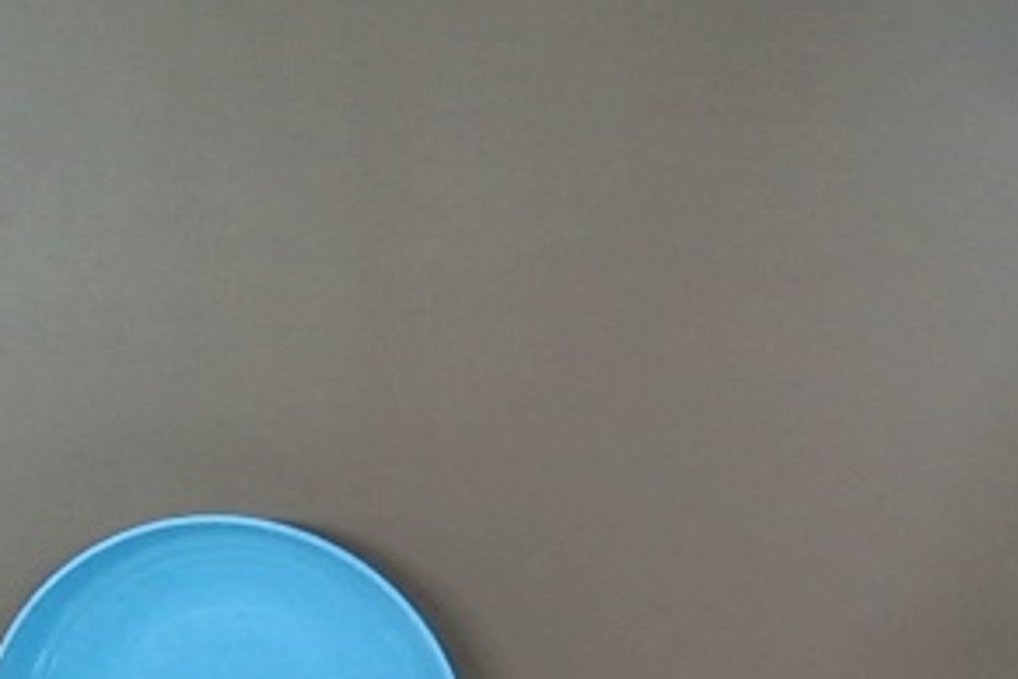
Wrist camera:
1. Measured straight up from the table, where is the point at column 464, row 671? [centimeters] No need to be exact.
approximately 0 cm
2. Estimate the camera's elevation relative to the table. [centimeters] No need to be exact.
approximately 54 cm
